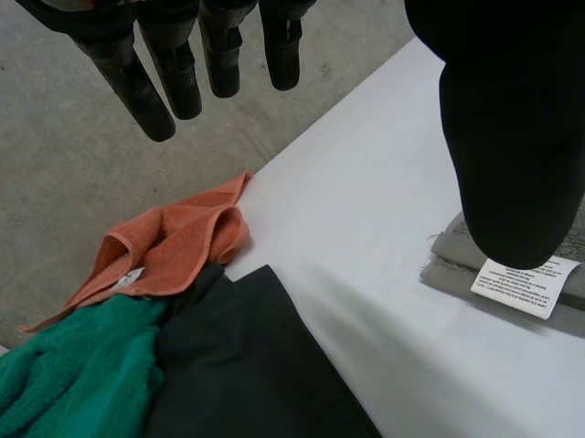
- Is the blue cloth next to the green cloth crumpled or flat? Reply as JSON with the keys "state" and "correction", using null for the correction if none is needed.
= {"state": "crumpled", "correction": "The crumpled cloth next to the green one is orange, not blue."}
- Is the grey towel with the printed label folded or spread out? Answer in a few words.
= It is folded.
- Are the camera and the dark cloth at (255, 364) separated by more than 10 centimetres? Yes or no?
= Yes
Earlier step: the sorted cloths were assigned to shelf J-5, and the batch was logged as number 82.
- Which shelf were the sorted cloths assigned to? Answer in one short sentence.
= The sorted cloths were assigned to shelf J-5.
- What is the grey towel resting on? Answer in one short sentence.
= The grey towel is resting on a smooth white surface.
